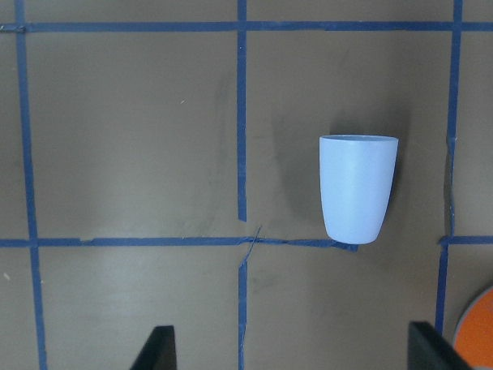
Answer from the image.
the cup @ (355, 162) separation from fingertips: 233mm
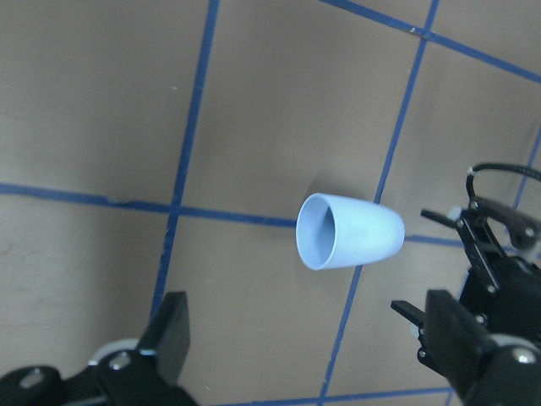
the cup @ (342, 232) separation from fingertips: 239mm
